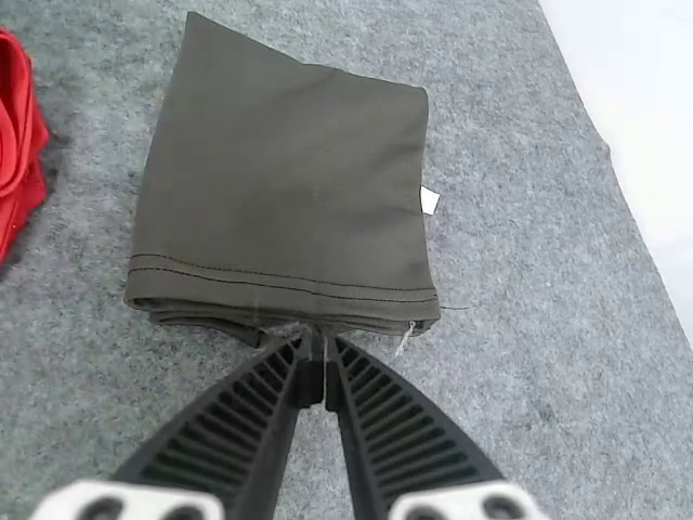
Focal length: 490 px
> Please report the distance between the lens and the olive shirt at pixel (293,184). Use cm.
25.4 cm.
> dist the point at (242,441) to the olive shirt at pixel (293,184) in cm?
Approximately 17.9 cm.
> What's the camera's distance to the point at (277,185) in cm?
Roughly 24.9 cm.
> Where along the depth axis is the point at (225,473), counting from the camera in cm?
It's about 8.2 cm away.
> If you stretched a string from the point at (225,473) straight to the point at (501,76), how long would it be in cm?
Just about 41.7 cm.
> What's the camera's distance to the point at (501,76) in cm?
Around 42.1 cm.
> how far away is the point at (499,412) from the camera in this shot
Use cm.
About 29.9 cm from the camera.
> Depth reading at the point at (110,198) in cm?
23.0 cm or so.
